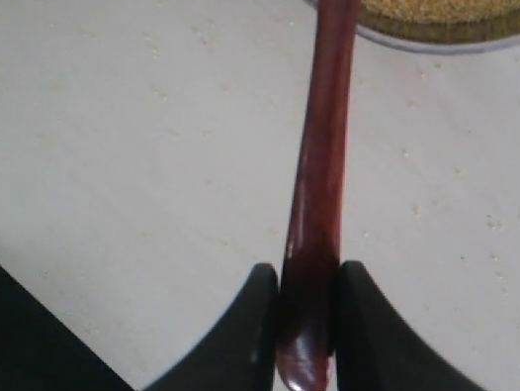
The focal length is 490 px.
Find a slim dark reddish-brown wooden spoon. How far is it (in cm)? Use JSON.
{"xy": [313, 240], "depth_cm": 10.8}
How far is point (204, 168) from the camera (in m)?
0.247
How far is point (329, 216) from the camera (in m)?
0.110
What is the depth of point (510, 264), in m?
0.241
